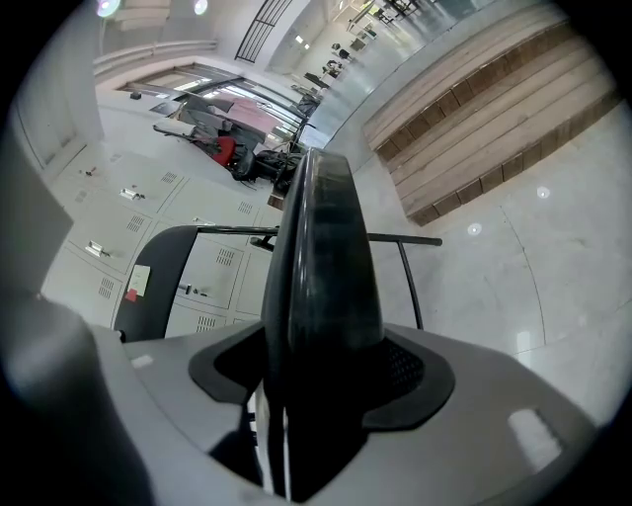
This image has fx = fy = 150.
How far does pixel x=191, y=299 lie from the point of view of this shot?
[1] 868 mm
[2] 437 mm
2
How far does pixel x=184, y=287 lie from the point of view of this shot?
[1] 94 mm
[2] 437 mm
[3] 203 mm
2
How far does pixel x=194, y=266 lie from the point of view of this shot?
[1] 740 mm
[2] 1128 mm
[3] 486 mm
3
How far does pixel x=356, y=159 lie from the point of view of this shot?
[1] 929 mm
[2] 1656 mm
1
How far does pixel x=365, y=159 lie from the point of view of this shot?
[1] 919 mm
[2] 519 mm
1
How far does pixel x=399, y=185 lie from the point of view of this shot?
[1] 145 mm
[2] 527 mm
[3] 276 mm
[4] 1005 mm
2
